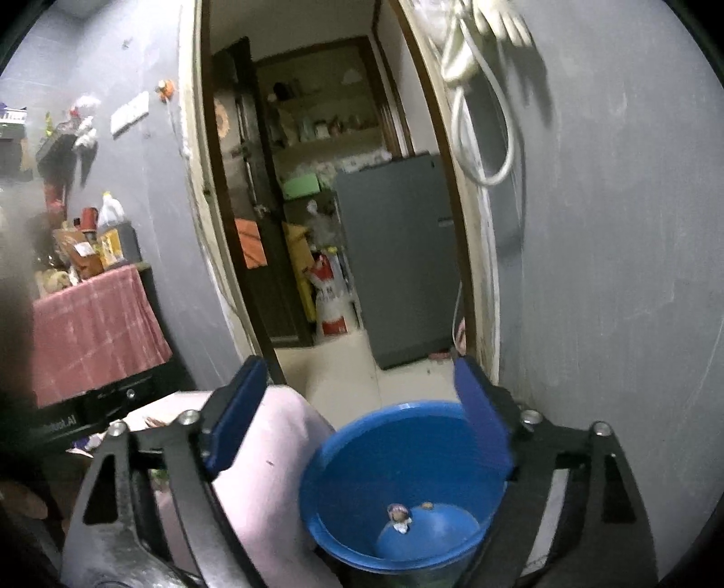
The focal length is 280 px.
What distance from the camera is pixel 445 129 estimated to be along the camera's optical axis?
0.652 meters

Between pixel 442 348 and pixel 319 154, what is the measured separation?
150.0 cm

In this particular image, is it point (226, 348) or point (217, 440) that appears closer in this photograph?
point (217, 440)

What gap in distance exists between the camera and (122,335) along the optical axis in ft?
1.606

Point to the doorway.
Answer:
[344, 253]

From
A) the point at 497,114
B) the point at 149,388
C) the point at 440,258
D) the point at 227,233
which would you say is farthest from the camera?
the point at 440,258

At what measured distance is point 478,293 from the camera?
0.748 metres

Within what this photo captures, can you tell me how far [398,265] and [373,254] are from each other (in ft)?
0.345

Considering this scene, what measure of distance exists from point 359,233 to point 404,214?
0.617 ft

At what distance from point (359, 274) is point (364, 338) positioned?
59.2cm

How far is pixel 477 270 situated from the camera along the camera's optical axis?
724mm

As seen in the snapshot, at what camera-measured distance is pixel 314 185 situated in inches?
66.72

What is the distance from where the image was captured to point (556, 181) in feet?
1.477

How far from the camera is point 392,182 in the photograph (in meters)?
0.988

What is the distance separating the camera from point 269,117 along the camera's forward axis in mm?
1646

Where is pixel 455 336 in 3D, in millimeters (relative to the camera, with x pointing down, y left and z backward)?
(215, -426, -1135)

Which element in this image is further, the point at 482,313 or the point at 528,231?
the point at 482,313

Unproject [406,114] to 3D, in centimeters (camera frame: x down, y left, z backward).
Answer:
(-107.6, -30.8, -147.7)
